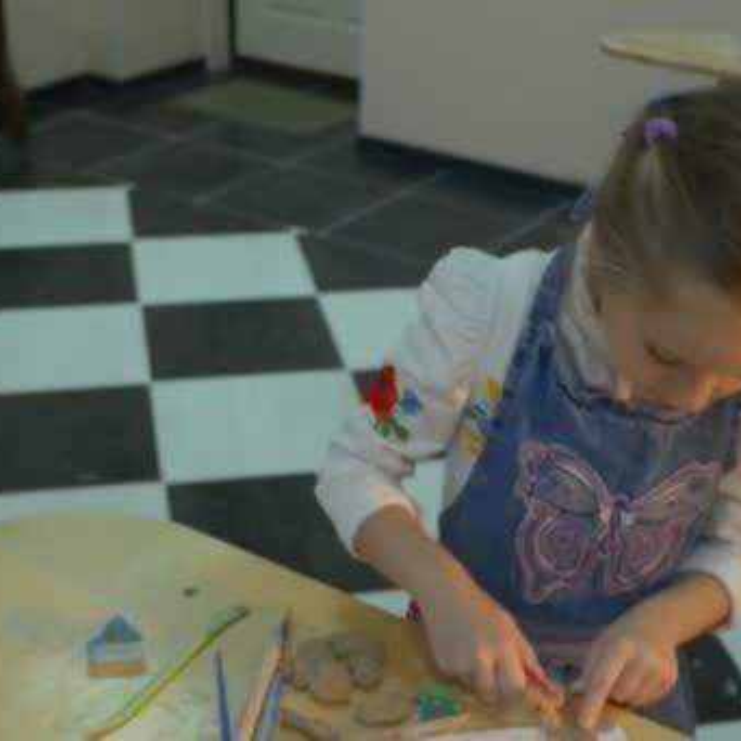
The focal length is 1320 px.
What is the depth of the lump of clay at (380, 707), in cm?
75.2
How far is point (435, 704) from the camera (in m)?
0.77
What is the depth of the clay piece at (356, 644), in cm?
79.3
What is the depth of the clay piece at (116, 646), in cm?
76.8
